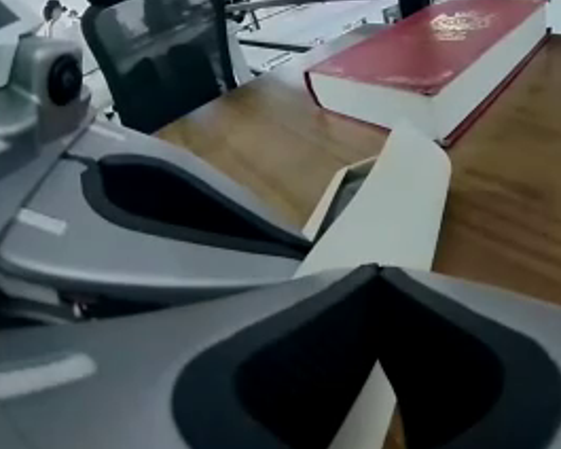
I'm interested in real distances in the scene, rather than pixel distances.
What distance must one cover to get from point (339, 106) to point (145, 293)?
10.12 inches

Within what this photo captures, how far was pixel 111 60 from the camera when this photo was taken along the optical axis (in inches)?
35.19

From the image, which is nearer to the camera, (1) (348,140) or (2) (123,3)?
(1) (348,140)

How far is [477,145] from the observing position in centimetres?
19.4

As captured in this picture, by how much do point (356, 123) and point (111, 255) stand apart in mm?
240

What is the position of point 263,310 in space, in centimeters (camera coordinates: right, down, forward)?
(-0.5, 2.2, 8.9)

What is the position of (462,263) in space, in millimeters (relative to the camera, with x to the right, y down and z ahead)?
(89, 25, 149)

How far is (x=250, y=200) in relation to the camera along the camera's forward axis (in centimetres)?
13.9

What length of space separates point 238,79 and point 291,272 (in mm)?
888

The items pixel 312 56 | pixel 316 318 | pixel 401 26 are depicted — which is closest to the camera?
pixel 316 318

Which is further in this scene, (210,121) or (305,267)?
(210,121)

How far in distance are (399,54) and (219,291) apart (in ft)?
0.830

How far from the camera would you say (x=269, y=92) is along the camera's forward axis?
1.374 ft

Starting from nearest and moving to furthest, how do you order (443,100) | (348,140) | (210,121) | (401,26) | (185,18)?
(443,100) → (348,140) → (401,26) → (210,121) → (185,18)

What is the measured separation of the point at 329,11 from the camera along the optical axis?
401.3 cm

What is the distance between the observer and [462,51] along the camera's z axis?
199 mm

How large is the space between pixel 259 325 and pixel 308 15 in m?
4.991

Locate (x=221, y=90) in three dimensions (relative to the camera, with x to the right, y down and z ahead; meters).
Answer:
(-0.185, -0.370, 0.885)

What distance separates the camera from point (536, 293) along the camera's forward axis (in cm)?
12.0

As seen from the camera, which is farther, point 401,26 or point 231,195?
point 401,26

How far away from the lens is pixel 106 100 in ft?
3.258

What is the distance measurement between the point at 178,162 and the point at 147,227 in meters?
0.042

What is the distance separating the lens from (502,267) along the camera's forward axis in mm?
136
